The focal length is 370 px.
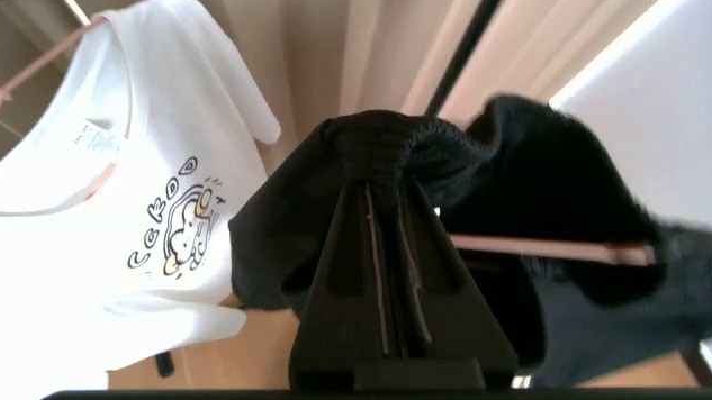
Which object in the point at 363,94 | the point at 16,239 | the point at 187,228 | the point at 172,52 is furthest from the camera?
the point at 363,94

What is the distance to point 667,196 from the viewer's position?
1284 mm

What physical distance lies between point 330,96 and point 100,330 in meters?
0.66

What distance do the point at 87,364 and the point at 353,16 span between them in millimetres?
667

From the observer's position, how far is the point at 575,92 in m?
1.32

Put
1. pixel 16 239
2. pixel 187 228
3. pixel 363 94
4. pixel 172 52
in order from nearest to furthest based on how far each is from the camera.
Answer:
pixel 16 239 → pixel 172 52 → pixel 187 228 → pixel 363 94

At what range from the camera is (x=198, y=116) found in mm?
487

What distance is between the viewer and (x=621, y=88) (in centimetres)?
118.4

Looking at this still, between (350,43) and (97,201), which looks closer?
(97,201)

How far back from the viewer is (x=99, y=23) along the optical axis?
308mm

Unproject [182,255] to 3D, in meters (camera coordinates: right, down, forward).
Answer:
(-0.282, 0.091, 0.590)

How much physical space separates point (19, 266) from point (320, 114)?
28.15 inches

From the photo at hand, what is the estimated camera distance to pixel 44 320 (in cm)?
35.7

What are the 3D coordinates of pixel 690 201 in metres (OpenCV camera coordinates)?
(1.131, 0.006, 1.240)

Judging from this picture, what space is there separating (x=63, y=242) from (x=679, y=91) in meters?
1.47

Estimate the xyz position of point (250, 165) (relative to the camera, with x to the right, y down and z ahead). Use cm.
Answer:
(-20.7, -6.7, 71.3)

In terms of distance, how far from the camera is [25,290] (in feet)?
1.07

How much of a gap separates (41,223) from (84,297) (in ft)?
0.41

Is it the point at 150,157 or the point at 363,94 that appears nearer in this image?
the point at 150,157

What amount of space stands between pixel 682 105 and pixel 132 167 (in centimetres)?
142.1

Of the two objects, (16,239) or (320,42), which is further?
(320,42)

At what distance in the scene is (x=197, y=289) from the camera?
0.70 m

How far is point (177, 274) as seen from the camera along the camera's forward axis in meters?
0.60
